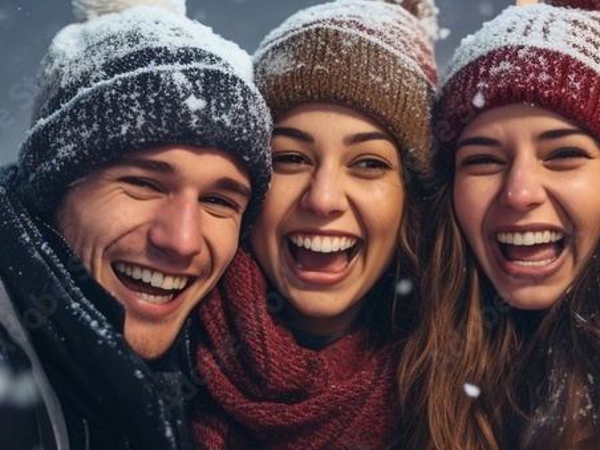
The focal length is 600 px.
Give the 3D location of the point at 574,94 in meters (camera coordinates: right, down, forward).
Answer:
(0.98, -0.46, 2.07)

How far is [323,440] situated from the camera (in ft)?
7.14

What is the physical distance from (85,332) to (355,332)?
1173 mm

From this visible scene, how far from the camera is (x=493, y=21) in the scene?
7.99ft

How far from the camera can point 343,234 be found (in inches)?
90.2

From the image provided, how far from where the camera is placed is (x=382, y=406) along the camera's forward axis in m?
2.28

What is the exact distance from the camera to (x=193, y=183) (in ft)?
6.73

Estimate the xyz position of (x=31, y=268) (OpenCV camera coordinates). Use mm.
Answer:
(-731, 126, 1718)

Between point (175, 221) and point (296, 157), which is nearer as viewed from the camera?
point (175, 221)

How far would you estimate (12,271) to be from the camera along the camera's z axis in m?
1.73

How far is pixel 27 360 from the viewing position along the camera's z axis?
5.37ft

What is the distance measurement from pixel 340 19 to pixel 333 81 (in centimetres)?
34

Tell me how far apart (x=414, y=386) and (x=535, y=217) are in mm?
812

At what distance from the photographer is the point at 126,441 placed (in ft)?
5.92

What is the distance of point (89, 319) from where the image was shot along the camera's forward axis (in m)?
1.67

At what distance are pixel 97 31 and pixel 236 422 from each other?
150 centimetres

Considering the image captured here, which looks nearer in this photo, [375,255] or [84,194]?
[84,194]

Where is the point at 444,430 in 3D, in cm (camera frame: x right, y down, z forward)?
(54, 77, 215)

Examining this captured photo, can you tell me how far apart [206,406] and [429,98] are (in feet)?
5.04

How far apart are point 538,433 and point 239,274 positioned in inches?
49.8
